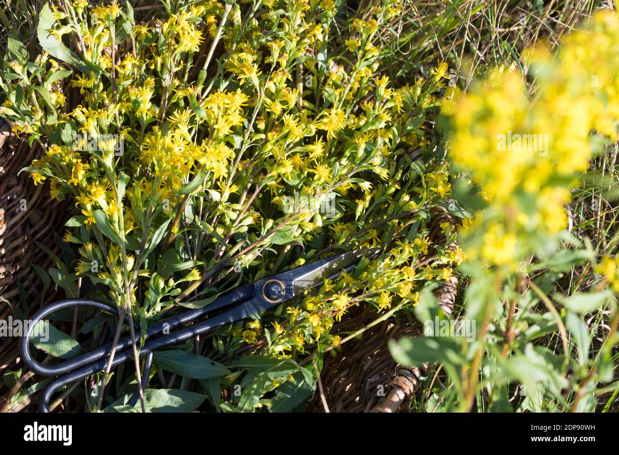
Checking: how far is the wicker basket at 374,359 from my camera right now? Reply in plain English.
Looking through the camera, the wicker basket at 374,359 is about 48.4 cm away.

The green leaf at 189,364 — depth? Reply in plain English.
Looking through the camera, the green leaf at 189,364 is about 41.5 cm away.

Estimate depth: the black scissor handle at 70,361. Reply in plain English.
The image puts the black scissor handle at 70,361 at a depth of 40.7 cm.

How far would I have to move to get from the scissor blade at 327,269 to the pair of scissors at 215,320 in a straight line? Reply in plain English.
The distance from the scissor blade at 327,269 to the pair of scissors at 215,320 is 7.2 cm.

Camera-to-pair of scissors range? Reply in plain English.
The depth of the pair of scissors is 42.9 cm.

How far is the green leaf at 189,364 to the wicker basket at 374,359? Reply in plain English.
The real-world distance between the green leaf at 189,364 and the wicker basket at 374,359 is approximately 12.8 cm.

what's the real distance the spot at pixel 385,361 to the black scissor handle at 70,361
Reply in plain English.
The direct distance between the spot at pixel 385,361 and the black scissor handle at 70,361 works out to 19.0 cm.

